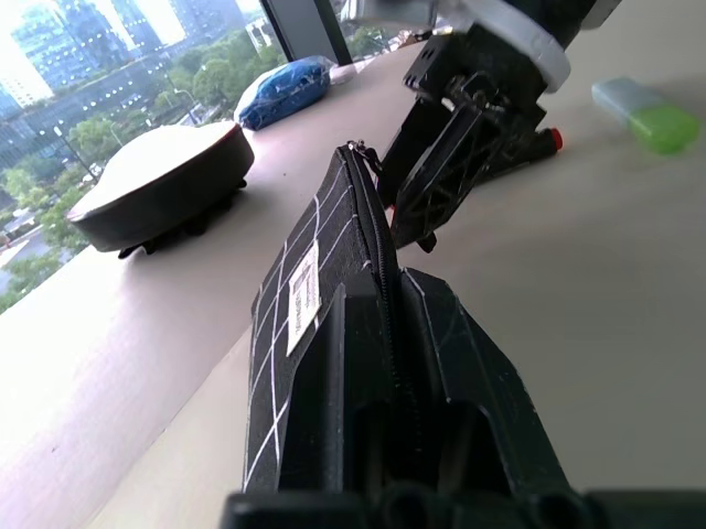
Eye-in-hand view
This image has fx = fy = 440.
estimated depth of the spot at pixel (x=674, y=56) (cm) = 32.9
the spot at pixel (x=98, y=247) distance from viewpoint (cm) = 40.3
the spot at pixel (x=98, y=247) / the spot at pixel (x=551, y=187) distance (cm) = 38.6
distance from camera to the spot at pixel (x=167, y=131) (cm) = 47.8
